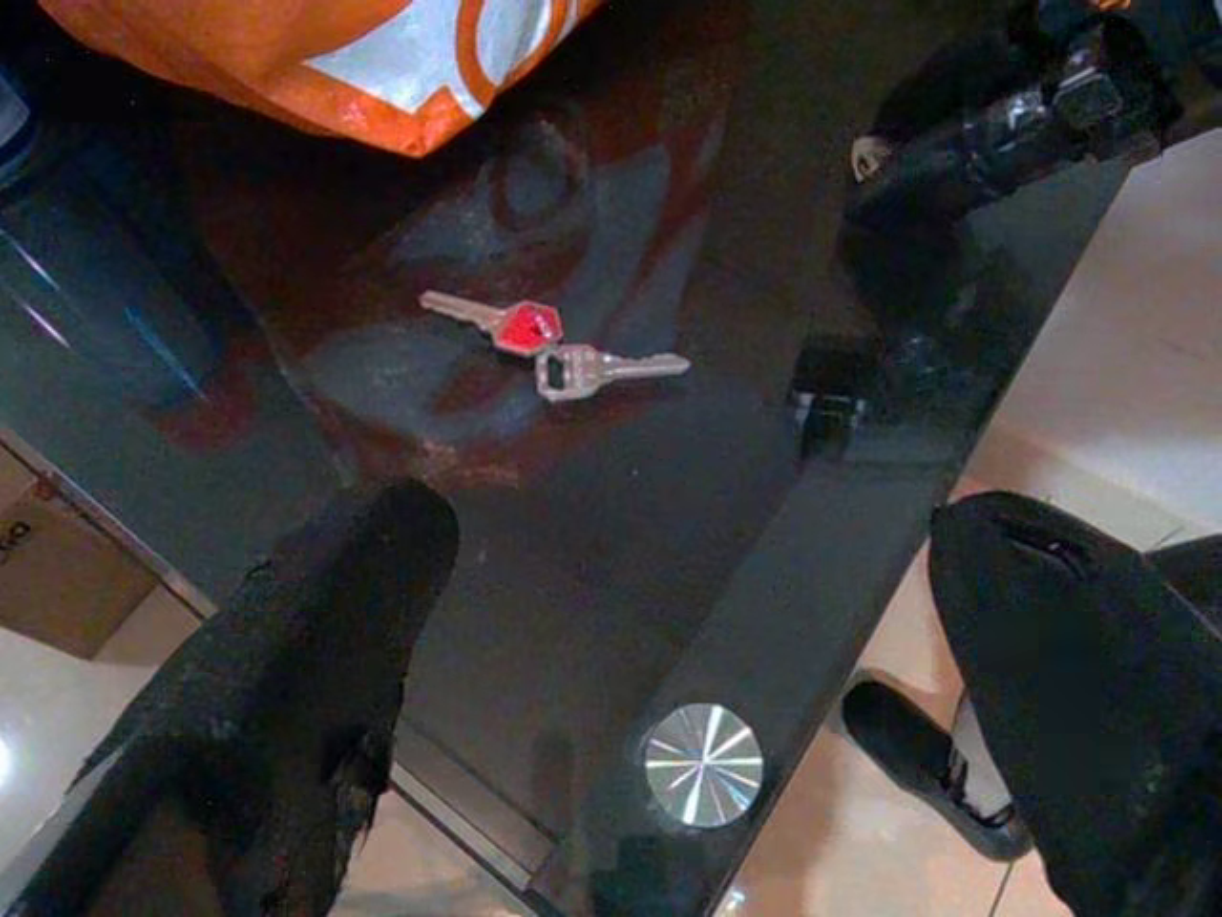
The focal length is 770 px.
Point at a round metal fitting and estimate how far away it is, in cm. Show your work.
Pixel: (701, 765)
Edges: (642, 772), (763, 763)
Span in pixels = √((763 - 642)² + (772 - 763)²) = 121 px
Actual span ≈ 3.1 cm
Depth = focal length × actual span / span in pixels = 770 × 3.1 / 121 = 19.7 cm
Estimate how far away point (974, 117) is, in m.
0.220
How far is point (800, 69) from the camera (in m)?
0.303
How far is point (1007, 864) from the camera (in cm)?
68.5
